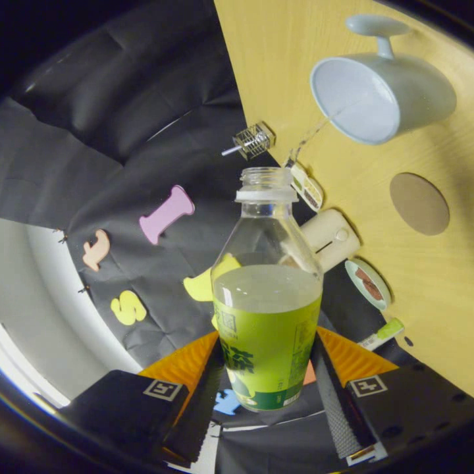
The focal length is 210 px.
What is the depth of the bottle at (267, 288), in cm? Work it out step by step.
Actual span ≈ 5.3 cm
Opposite edges: (213, 292), (322, 284)
Span in the image = √((322 − 213)² + (292 − 284)²) = 109 px
Depth = focal length × actual span / span in the image = 210 × 5.3 / 109 = 10.2 cm
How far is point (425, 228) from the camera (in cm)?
23.8
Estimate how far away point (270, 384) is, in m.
0.099
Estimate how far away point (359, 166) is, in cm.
31.7
